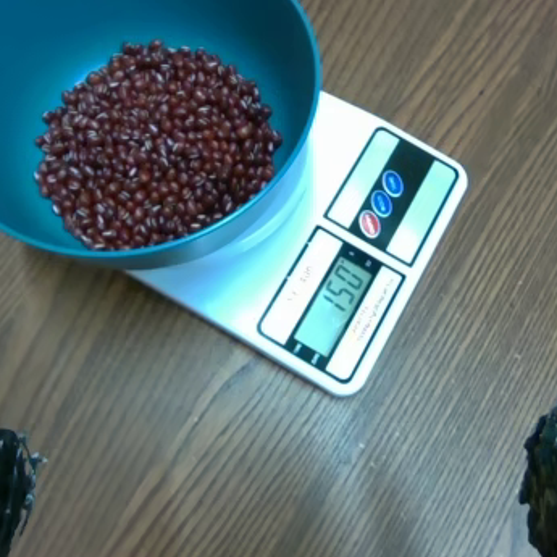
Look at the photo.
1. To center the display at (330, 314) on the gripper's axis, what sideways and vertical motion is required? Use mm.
right by 25 mm and down by 66 mm
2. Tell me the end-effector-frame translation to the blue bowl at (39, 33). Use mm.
left by 123 mm, up by 67 mm and forward by 220 mm
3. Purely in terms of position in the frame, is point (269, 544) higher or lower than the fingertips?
lower
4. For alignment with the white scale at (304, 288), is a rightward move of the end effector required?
yes
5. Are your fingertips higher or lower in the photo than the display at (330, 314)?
lower
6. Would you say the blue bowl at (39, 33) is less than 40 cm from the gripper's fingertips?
yes
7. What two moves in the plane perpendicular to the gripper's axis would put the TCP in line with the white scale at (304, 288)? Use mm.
right by 11 mm and down by 55 mm
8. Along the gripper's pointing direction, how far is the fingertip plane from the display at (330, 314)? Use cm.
16.8 cm
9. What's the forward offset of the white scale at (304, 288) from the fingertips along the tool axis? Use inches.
6.9 in
